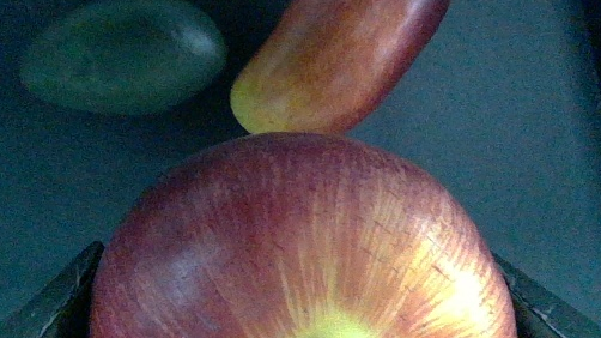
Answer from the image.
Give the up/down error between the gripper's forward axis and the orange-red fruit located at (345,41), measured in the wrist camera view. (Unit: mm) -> 8 up
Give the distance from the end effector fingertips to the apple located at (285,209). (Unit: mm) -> 38
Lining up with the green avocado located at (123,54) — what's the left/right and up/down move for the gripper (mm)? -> 65 left, 1 up
